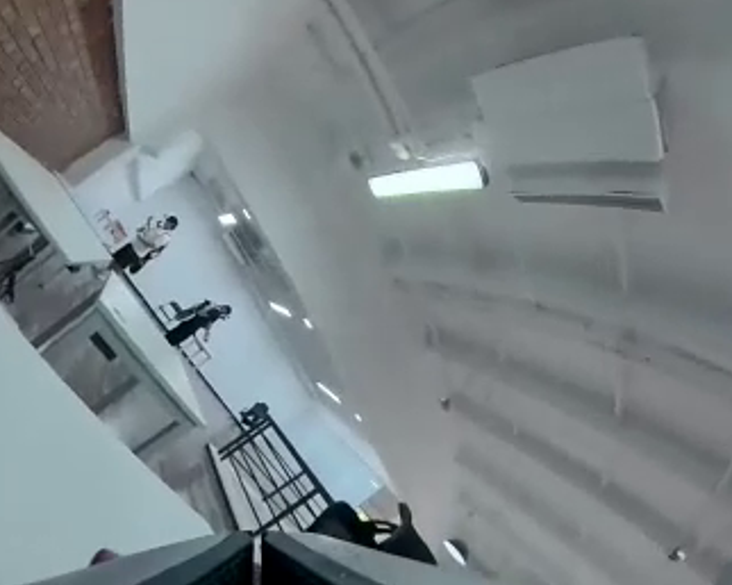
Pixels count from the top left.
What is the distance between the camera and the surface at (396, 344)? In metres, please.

The depth is 4.98 m.

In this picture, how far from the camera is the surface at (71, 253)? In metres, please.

It's about 0.78 m away.

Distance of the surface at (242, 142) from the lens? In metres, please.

Estimated at 3.40 m.

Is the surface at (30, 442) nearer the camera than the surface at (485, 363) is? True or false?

True.

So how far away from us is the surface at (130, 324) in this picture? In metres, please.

Roughly 0.99 m.

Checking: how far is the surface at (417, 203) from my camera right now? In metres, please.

The camera is 3.72 m from the surface at (417, 203).

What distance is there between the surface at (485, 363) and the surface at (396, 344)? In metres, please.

Best guess: 1.22 m.

